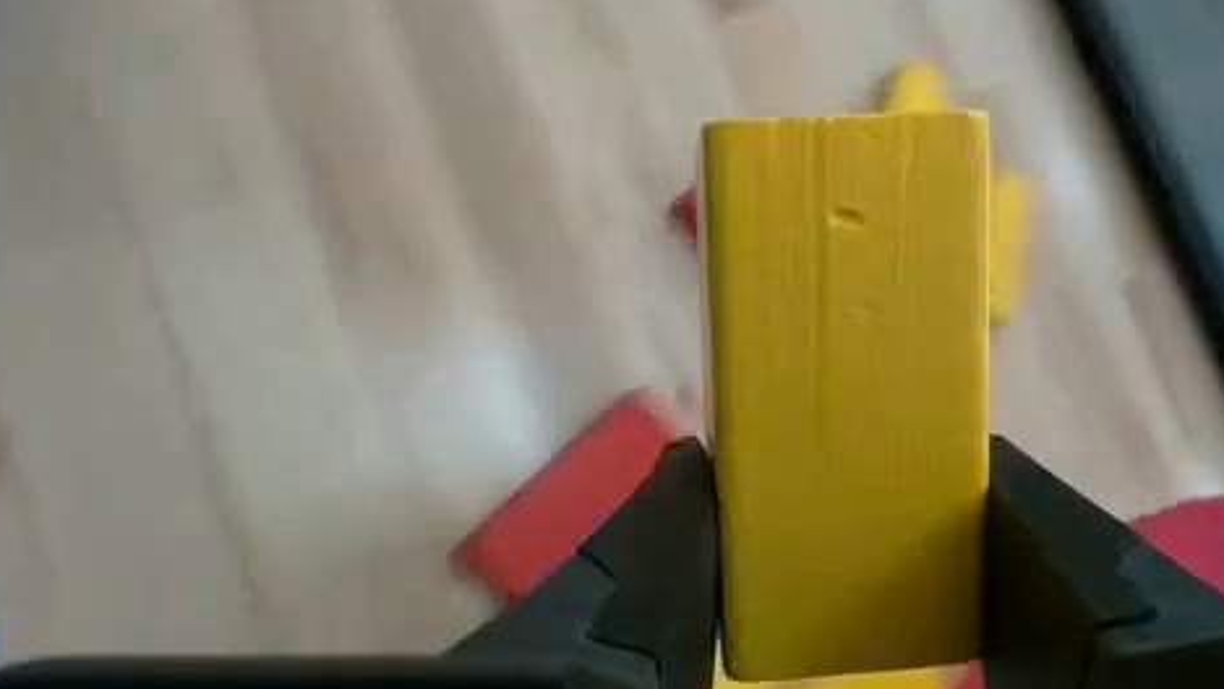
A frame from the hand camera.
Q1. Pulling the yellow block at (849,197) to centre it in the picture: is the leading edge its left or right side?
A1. left

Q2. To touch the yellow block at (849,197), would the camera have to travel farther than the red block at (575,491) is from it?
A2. no

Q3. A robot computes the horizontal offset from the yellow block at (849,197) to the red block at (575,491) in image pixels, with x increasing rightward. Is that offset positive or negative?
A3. negative

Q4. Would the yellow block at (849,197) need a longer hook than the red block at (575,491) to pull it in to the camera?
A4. no

